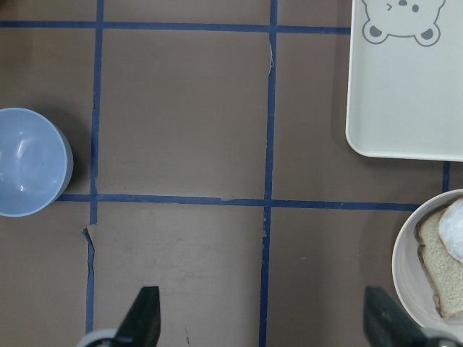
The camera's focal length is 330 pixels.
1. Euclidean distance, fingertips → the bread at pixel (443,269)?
Roughly 39.0 centimetres.
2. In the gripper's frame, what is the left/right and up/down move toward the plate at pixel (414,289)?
The gripper should go 23.1 centimetres to the right and 12.8 centimetres down.
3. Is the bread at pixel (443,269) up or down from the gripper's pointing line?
Move the gripper down.
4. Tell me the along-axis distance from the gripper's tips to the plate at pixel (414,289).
27.7 centimetres.
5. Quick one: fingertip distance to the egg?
The gap is 38.3 centimetres.
